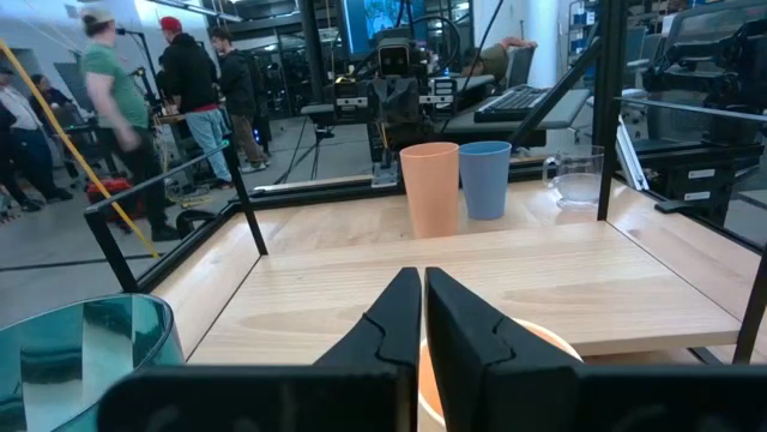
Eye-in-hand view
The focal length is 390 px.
Input: how much do we shift the wrist sideways to center the fingers on the orange cup seen at (429, 160)
Measure in centimetres.
Output: 4.2cm to the right.
Input: How far ahead of your fingertips is the orange cup seen at (429, 160), counting only the way the gripper faces, in centimetres?
Output: 38.5cm.
